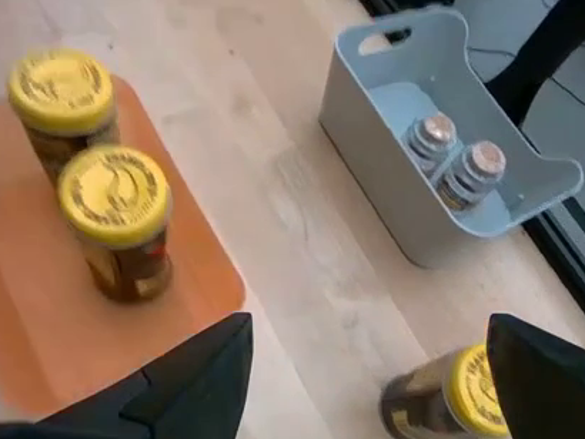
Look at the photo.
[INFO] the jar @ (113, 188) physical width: 4.7 centimetres
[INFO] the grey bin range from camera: 45.0 centimetres
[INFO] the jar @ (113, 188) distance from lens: 21.7 centimetres
